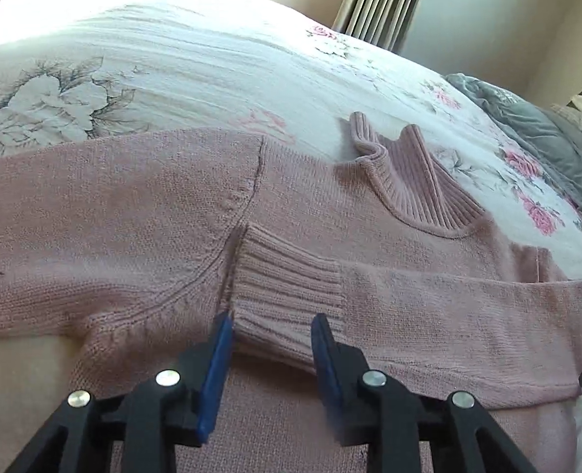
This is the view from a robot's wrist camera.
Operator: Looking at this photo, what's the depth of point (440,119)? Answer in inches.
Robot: It's roughly 20 inches from the lens.
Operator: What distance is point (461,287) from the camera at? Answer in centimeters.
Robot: Point (461,287) sits about 23 centimeters away.
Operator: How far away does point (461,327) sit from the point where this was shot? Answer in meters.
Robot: 0.21 meters, roughly.
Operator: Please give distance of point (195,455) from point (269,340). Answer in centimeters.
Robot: That's roughly 7 centimeters.
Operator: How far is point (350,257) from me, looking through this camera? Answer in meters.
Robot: It's about 0.21 meters away.
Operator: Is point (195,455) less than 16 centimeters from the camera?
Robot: yes
